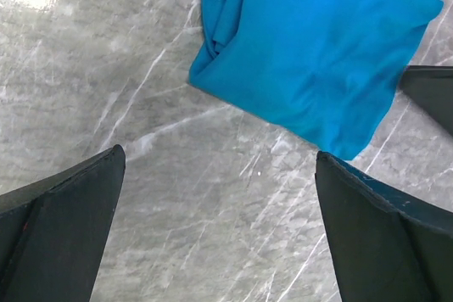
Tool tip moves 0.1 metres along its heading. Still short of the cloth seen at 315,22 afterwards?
Yep
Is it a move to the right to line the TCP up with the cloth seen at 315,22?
Yep
